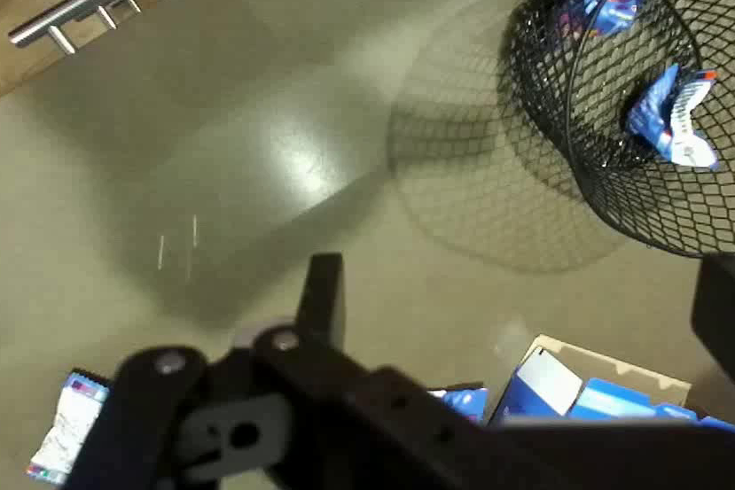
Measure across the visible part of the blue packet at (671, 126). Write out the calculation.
True size ≈ 6.1 cm
Opposite edges: (671, 65), (671, 161)
Apparent size = 161 - 65 = 96 px
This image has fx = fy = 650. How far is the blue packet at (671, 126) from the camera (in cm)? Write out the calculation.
Depth = focal length * true size / apparent size = 650 * 6.1 / 96 = 41.3 cm
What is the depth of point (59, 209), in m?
0.352
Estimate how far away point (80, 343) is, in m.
0.380
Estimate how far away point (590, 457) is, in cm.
9.0
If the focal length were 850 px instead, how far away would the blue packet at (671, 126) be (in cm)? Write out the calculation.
Depth = focal length * true size / apparent size = 850 * 6.1 / 96 = 54.0 cm
